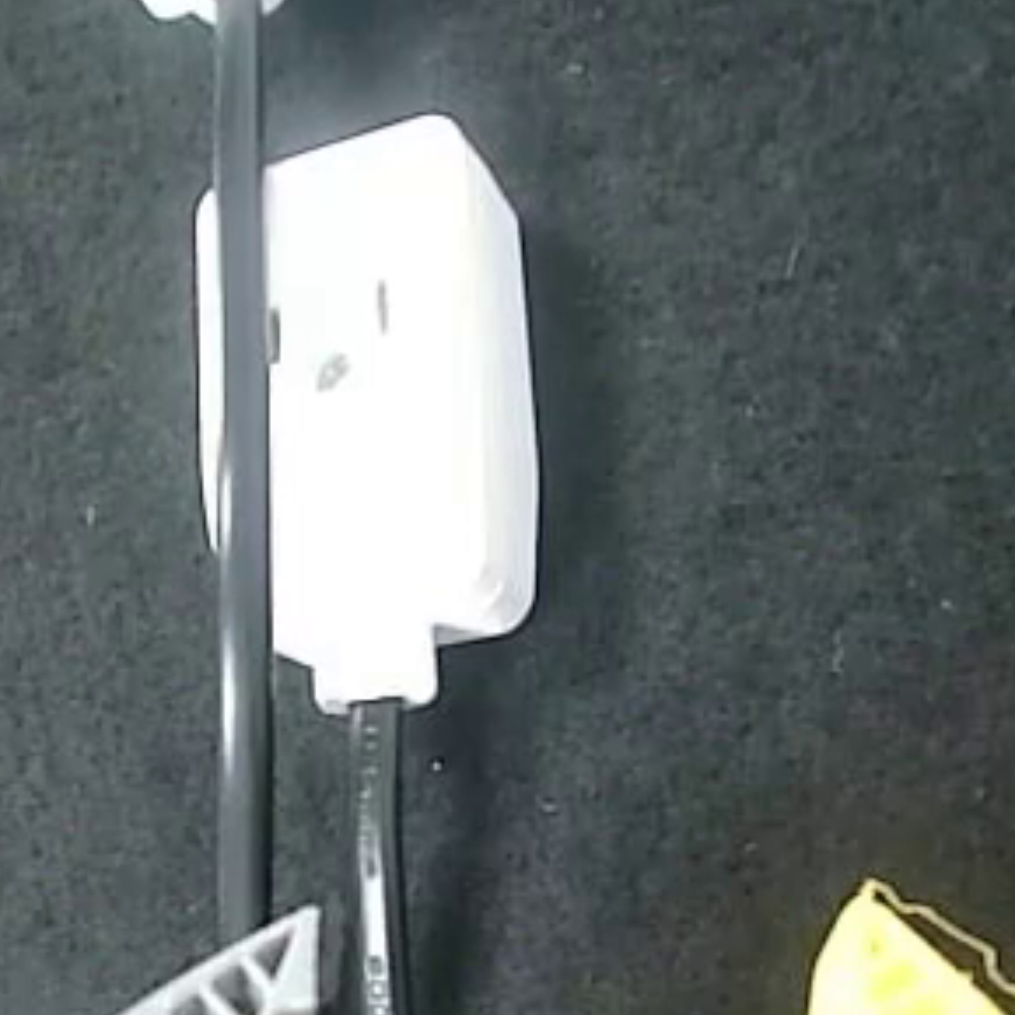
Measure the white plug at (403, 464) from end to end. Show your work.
Actual span: about 5.6 cm
Endpoints: (396, 128), (409, 702)
Span in pixels = sqrt((409 - 396)^2 + (702 - 128)^2) = 574 px
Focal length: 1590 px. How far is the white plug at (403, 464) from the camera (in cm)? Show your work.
Distance = focal length * actual span / span in pixels = 1590 * 5.6 / 574 = 15.5 cm
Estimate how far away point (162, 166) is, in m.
0.192
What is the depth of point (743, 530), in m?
0.155
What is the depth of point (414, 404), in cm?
15.0
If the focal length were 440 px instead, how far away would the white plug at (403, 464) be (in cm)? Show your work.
Distance = focal length * actual span / span in pixels = 440 * 5.6 / 574 = 4.3 cm
